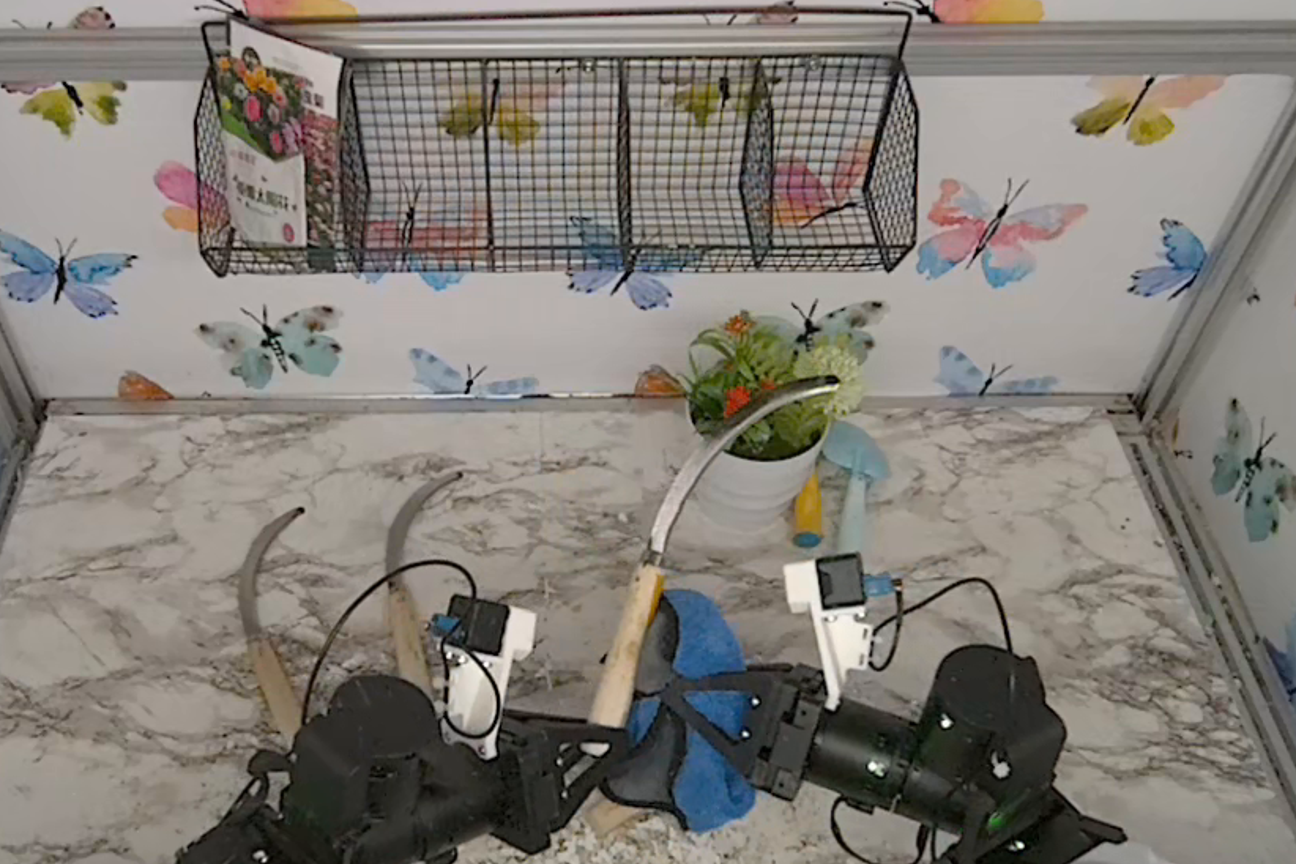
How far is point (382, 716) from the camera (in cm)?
61.6
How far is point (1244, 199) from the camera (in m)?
1.062
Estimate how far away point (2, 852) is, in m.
0.930
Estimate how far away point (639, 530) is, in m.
1.138
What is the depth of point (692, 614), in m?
0.761
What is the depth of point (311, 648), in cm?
104.8
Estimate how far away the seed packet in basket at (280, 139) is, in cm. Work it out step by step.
Endpoints: (280, 33), (280, 245)
Actual span ≈ 15.5 cm
Span in pixels = 245 - 33 = 212 px
Focal length ≈ 1190 px
Distance = focal length · actual span / span in pixels = 1190 · 15.5 / 212 = 87.0 cm
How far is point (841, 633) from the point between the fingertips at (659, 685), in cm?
11.9
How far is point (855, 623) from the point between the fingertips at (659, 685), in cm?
12.8
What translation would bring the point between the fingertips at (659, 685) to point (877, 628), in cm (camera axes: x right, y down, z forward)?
12.7, -4.0, -4.0
